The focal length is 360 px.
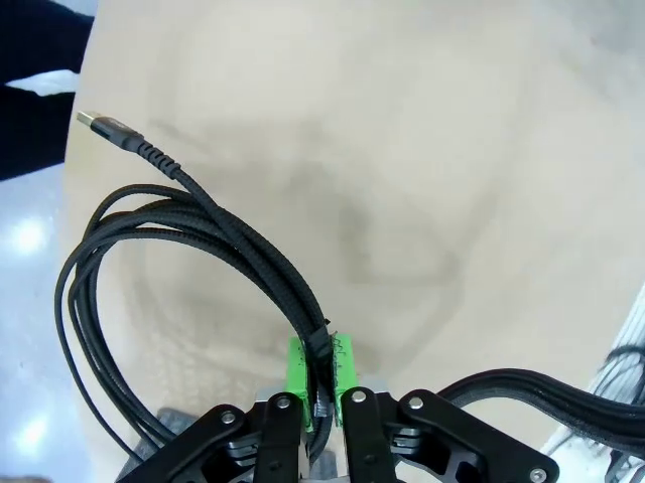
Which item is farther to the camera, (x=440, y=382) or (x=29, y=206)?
(x=29, y=206)

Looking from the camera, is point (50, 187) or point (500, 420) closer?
point (500, 420)

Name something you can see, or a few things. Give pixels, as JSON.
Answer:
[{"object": "looped cable", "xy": [243, 251]}]

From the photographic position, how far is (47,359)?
1.319 m

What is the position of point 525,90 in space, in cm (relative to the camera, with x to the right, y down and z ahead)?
(15.1, -13.1, 23.1)

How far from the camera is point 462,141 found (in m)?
0.246

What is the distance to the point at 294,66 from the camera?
225mm

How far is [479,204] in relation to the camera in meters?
0.264

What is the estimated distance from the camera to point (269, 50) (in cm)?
22.0

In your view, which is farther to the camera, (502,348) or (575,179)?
(502,348)

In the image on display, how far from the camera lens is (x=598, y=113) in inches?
9.25

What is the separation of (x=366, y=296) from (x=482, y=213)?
4.49 inches

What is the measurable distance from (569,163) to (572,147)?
1.4 cm

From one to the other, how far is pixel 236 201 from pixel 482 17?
0.233m

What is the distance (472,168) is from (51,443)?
2505 mm

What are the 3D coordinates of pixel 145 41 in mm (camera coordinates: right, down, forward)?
(-135, -161, 210)

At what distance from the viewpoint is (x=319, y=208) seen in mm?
263

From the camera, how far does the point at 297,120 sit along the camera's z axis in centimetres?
23.9
